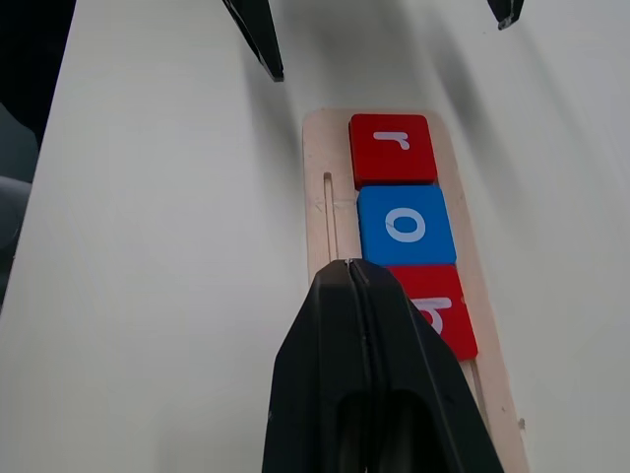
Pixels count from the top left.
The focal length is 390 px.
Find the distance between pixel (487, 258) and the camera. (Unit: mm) 134 mm
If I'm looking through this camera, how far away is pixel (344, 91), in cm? 15.9 cm
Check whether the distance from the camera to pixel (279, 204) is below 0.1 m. nope
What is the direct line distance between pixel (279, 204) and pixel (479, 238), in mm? 72 mm
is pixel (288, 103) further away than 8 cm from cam yep
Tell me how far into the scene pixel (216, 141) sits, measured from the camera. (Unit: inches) 5.8 in
